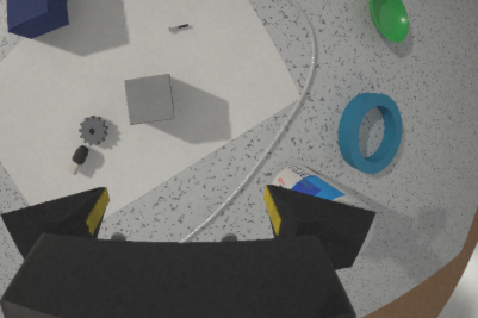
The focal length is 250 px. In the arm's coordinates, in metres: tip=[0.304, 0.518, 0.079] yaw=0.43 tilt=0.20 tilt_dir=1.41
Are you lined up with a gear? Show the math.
Gear: at (98, 129)
Spot straight below the gripper: (178, 138)
Error right in the image ≈ -0.083 m
Error up in the image ≈ 0.016 m
Image right, in the arm's axes = (cos(yaw), sin(yaw)) = (cos(0.43), sin(0.43)) = (0.909, 0.417)
Image up, in the arm's axes = (-sin(yaw), cos(yaw)) = (-0.417, 0.909)
Move = error right × image right + error up × image up = -0.083 × (0.909, 0.417) + 0.016 × (-0.417, 0.909) = (-0.082, -0.020) m
Goal = tip + move = (0.304, 0.518) + (-0.082, -0.020) = (0.222, 0.498) m
Length of the move = √((-0.082)² + (-0.020)²) = 0.084 m
Lined up (within 0.02 m)? 0.084 ≥ 0.02, so no
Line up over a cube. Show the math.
Cube: at (149, 99)
Spot straight below the gripper: (178, 138)
Error right in the image ≈ -0.024 m
Error up in the image ≈ 0.044 m
Image right, in the arm's axes = (cos(yaw), sin(yaw)) = (cos(0.43), sin(0.43)) = (0.909, 0.417)
Image up, in the arm's axes = (-sin(yaw), cos(yaw)) = (-0.417, 0.909)
Move = error right × image right + error up × image up = -0.024 × (0.909, 0.417) + 0.044 × (-0.417, 0.909) = (-0.040, 0.030) m
Goal = tip + move = (0.304, 0.518) + (-0.040, 0.030) = (0.264, 0.548) m
Length of the move = √((-0.040)² + 0.030²) = 0.050 m
Lined up already (within 0.02 m)? 0.050 ≥ 0.02, so no
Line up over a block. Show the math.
Block: at (37, 6)
Spot straight below the gripper: (178, 138)
Error right in the image ≈ -0.130 m
Error up in the image ≈ 0.143 m
Image right, in the arm's axes = (cos(yaw), sin(yaw)) = (cos(0.43), sin(0.43)) = (0.909, 0.417)
Image up, in the arm's axes = (-sin(yaw), cos(yaw)) = (-0.417, 0.909)
Move = error right × image right + error up × image up = -0.130 × (0.909, 0.417) + 0.143 × (-0.417, 0.909) = (-0.178, 0.076) m
Goal = tip + move = (0.304, 0.518) + (-0.178, 0.076) = (0.126, 0.594) m
Length of the move = √((-0.178)² + 0.076²) = 0.194 m
Lined up already (within 0.02 m)? 0.194 ≥ 0.02, so no
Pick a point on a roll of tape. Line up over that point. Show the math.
Roll of tape: at (352, 128)
Spot straight below the gripper: (178, 138)
Error right in the image ≈ 0.203 m
Error up in the image ≈ 0.011 m
Image right, in the arm's axes = (cos(yaw), sin(yaw)) = (cos(0.43), sin(0.43)) = (0.909, 0.417)
Image up, in the arm's axes = (-sin(yaw), cos(yaw)) = (-0.417, 0.909)
Move = error right × image right + error up × image up = 0.203 × (0.909, 0.417) + 0.011 × (-0.417, 0.909) = (0.180, 0.095) m
Goal = tip + move = (0.304, 0.518) + (0.180, 0.095) = (0.484, 0.613) m
Length of the move = √(0.180² + 0.095²) = 0.204 m
Lined up already (within 0.02 m)? 0.204 ≥ 0.02, so no
